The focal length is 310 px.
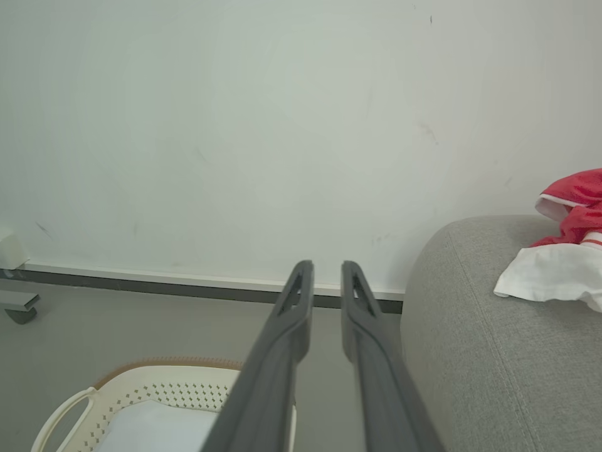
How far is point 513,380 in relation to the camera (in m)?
0.222

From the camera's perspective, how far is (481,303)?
0.983 feet

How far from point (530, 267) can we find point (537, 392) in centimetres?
12.2

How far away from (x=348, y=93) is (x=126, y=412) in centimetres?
63.1

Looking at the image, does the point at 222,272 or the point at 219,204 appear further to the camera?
the point at 222,272

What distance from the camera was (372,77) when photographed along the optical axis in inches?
20.20

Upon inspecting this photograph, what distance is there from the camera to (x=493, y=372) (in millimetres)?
238

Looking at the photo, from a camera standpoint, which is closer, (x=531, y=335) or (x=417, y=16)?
(x=531, y=335)

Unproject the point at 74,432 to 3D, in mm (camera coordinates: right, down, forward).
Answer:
(-303, 274, 398)

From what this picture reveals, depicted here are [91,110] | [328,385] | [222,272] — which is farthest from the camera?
[222,272]

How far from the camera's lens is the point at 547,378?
0.682 ft

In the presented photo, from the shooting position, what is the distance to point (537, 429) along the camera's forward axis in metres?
0.186

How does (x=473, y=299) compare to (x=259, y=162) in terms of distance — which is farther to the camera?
(x=259, y=162)

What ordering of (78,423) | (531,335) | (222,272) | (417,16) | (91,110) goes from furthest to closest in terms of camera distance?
1. (222,272)
2. (91,110)
3. (417,16)
4. (78,423)
5. (531,335)

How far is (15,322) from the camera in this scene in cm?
78.0

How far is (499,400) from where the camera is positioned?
8.61 inches

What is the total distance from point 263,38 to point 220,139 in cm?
19.2

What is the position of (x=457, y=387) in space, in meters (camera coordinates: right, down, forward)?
(0.146, 0.151, 0.263)

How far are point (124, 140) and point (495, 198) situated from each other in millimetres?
745

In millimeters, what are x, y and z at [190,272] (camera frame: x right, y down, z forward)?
(-281, 119, 800)

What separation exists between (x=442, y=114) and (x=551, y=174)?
0.234 meters

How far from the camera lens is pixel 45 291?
884 mm

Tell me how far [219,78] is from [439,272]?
48.9cm
